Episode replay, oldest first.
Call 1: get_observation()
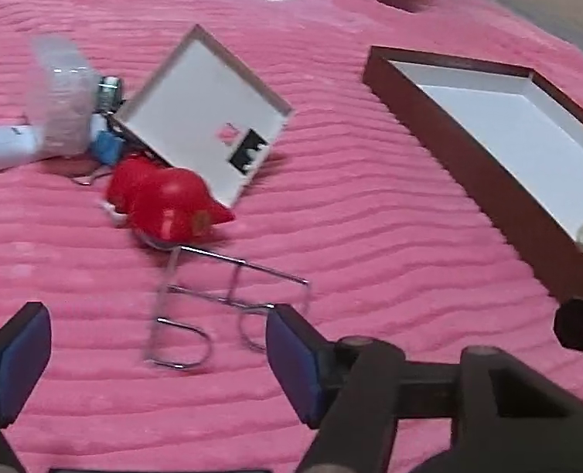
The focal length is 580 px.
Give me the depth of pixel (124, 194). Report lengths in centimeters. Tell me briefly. Estimated at 30.7 cm.
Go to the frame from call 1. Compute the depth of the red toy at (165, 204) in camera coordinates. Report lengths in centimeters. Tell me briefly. About 28.9 cm.
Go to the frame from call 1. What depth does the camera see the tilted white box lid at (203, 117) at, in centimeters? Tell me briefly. Close to 34.9 cm.
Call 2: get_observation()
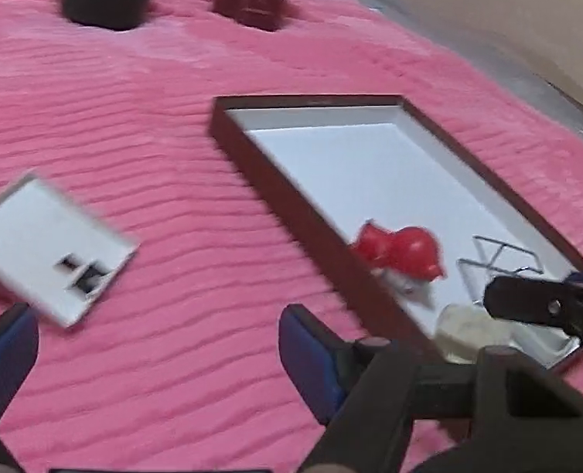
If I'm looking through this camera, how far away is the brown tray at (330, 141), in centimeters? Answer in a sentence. That's 57.7 cm.
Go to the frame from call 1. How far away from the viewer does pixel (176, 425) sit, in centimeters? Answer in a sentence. That's 22.2 cm.
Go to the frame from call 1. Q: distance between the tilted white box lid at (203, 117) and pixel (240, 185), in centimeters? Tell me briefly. ~4.8 cm
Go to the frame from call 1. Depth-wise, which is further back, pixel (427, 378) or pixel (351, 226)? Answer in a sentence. The more distant is pixel (351, 226).
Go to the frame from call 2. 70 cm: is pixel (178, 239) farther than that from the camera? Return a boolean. False
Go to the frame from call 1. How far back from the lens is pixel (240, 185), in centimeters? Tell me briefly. 35.5 cm, roughly.
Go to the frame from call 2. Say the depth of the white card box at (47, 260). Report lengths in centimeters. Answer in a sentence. Its depth is about 31.8 cm.
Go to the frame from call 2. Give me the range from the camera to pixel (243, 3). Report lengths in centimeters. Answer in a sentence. Pixel (243, 3) sits about 79.2 cm away.
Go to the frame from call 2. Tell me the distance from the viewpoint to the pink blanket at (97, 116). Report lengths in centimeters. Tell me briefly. 47.0 cm from the camera.
